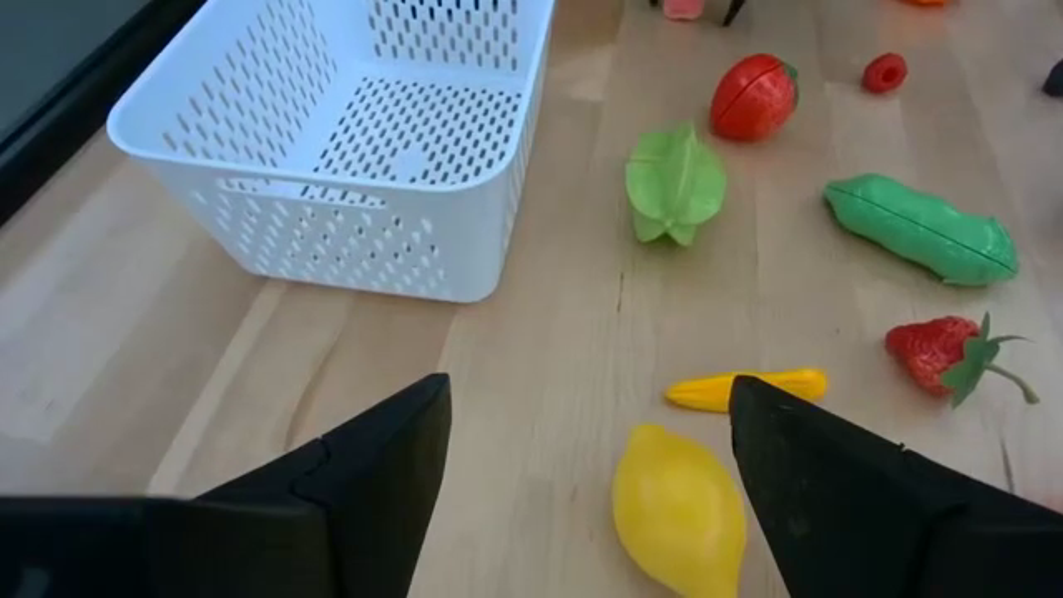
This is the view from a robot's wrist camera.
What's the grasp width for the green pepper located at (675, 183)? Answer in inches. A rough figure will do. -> 2 inches
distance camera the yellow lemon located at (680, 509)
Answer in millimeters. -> 170 millimeters
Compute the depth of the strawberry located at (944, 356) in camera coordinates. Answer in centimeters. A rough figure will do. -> 22 centimeters
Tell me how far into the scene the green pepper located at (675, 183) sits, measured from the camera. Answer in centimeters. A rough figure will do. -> 25 centimeters
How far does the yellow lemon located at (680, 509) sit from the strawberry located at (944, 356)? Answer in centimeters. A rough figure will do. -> 14 centimeters
